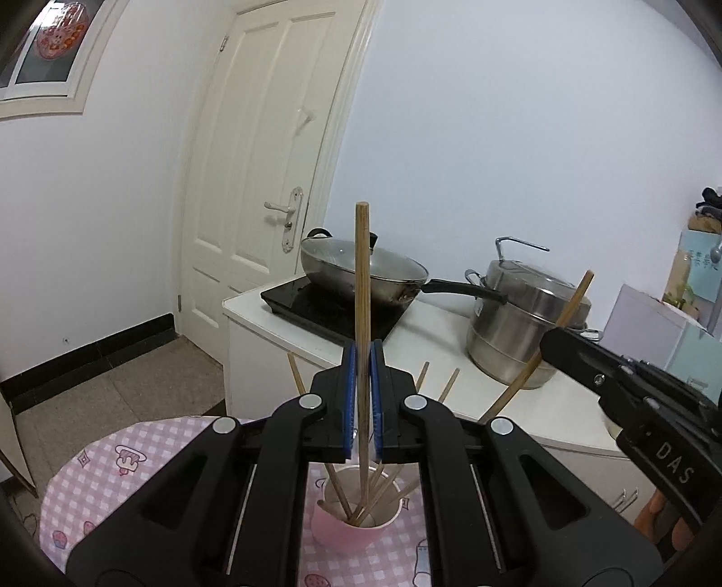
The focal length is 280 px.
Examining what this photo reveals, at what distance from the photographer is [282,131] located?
37.78 inches

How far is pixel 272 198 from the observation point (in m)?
1.03

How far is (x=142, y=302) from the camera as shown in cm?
124.3

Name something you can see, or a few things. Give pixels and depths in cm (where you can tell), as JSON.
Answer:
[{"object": "pink cup", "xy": [357, 526]}, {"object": "lidded wok", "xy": [329, 265], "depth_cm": 55.5}, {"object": "black cooktop", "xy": [325, 307], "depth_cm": 59.7}, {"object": "white door", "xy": [271, 181], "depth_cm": 102.1}, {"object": "wooden chopstick", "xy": [362, 289], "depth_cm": 10.3}, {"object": "pink checked table", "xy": [113, 465]}]

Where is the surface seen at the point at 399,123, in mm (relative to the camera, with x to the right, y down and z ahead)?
(116, -503, 805)

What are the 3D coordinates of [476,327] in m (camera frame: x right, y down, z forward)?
(0.250, 0.108, 0.579)

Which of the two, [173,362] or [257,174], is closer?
[257,174]

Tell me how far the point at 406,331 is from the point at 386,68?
2.832 ft

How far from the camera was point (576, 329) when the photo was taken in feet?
1.43

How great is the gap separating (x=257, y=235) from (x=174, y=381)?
0.89 metres

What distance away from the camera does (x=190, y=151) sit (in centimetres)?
116.3

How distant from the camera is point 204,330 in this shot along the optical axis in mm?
1384

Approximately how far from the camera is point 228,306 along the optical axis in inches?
22.16

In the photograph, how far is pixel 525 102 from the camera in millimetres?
642

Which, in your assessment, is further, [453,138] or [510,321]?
[453,138]

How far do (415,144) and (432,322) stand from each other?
1.800ft

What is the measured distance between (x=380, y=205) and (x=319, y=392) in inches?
33.50

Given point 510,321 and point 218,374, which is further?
point 218,374
